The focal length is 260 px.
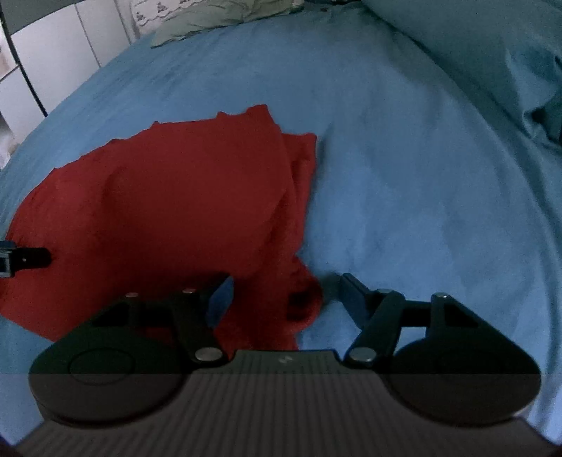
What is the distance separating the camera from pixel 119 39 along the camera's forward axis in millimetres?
1089

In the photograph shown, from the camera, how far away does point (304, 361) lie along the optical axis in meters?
0.058

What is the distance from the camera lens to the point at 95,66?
3.160 feet

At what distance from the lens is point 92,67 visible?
0.943 meters
